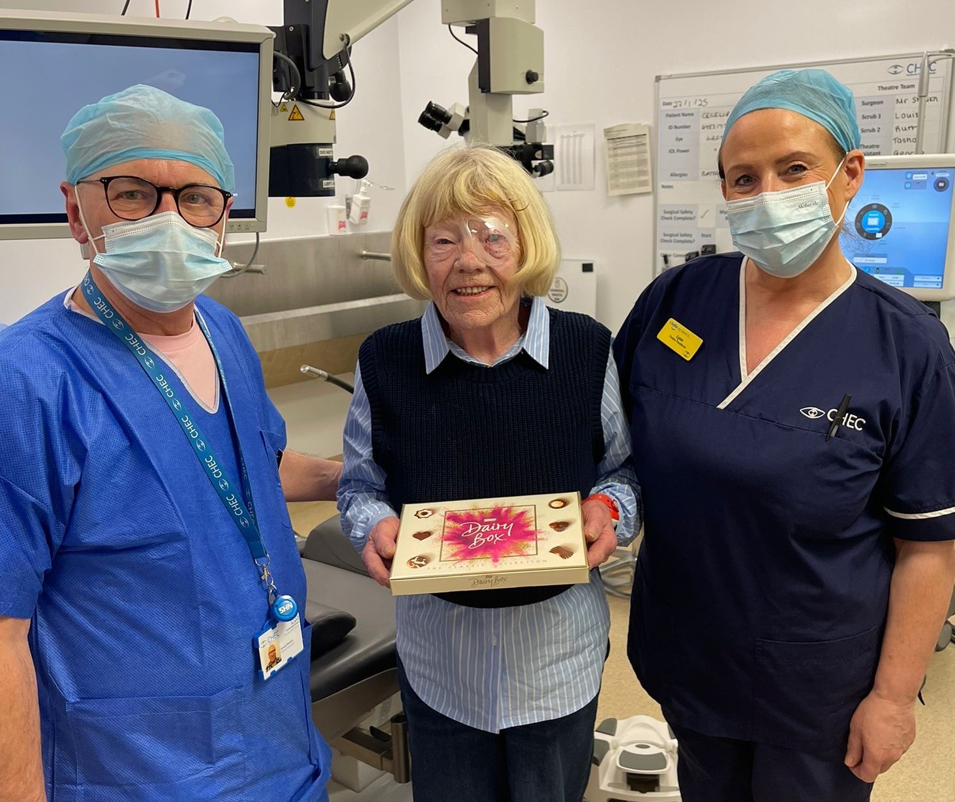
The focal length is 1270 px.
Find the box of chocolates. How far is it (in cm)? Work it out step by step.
Pixel: (490, 544)
Opposite edges: (394, 553), (582, 536)
Size in pixels = √((582 − 394)² + (553 − 536)²) = 189 px
Physical size ≈ 19.0 cm
Distance = focal length × physical size ÷ size in pixels = 1270 × 19.0 ÷ 189 = 127.7 cm
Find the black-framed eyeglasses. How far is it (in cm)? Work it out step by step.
Pixel: (151, 197)
Opposite edges: (76, 182), (224, 207)
Size in pixels = √((224 − 76)² + (207 − 182)²) = 150 px
Physical size ≈ 14.3 cm
Distance = focal length × physical size ÷ size in pixels = 1270 × 14.3 ÷ 150 = 121.1 cm
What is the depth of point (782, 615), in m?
1.369
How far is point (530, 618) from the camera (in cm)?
138.8
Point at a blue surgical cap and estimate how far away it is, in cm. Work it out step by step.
Pixel: (144, 135)
Opposite edges: (64, 131), (222, 139)
Size in pixels = √((222 − 64)² + (139 − 131)²) = 158 px
Physical size ≈ 15.1 cm
Distance = focal length × physical size ÷ size in pixels = 1270 × 15.1 ÷ 158 = 121.4 cm
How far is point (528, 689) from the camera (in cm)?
138.2
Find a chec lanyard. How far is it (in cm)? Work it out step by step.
Pixel: (191, 430)
Opposite edges: (88, 273), (277, 594)
Size in pixels = √((277 − 88)² + (594 − 273)²) = 373 px
Physical size ≈ 36.4 cm
Distance = focal length × physical size ÷ size in pixels = 1270 × 36.4 ÷ 373 = 123.9 cm
